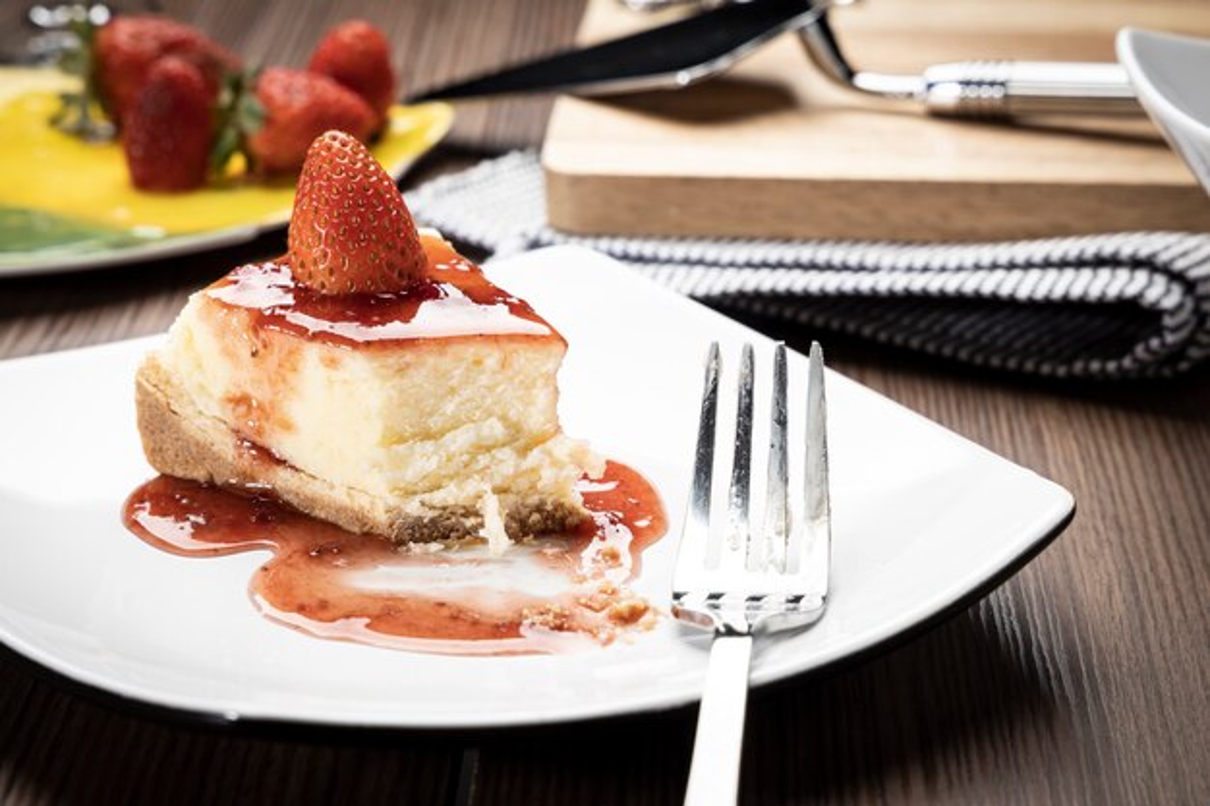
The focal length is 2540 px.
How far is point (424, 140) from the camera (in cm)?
64.0
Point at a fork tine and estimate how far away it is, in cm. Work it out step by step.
Position in the image: (777, 472)
Edge pixels: (774, 569), (781, 343)
Apparent size = √((781 - 774)² + (569 - 343)²) = 226 px
Real size ≈ 3.7 cm
Depth = focal length · real size / apparent size = 2540 · 3.7 / 226 = 41.6 cm
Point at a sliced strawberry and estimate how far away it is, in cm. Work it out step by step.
Position in the image: (352, 223)
Edge pixels: (319, 138), (377, 292)
Apparent size = √((377 - 319)² + (292 - 138)²) = 165 px
Real size ≈ 2.9 cm
Depth = focal length · real size / apparent size = 2540 · 2.9 / 165 = 44.6 cm
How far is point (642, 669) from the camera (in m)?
0.385
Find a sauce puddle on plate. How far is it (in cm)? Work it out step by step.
Position in the image: (426, 571)
Edge pixels: (124, 520), (654, 613)
Apparent size = √((654 - 124)² + (613 - 520)²) = 538 px
Real size ≈ 8.9 cm
Depth = focal length · real size / apparent size = 2540 · 8.9 / 538 = 42.0 cm
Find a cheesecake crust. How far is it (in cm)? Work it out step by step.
Position in the image: (310, 493)
Edge pixels: (140, 424), (573, 528)
Apparent size = √((573 - 140)² + (528 - 424)²) = 445 px
Real size ≈ 7.9 cm
Depth = focal length · real size / apparent size = 2540 · 7.9 / 445 = 45.1 cm
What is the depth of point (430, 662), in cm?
39.1
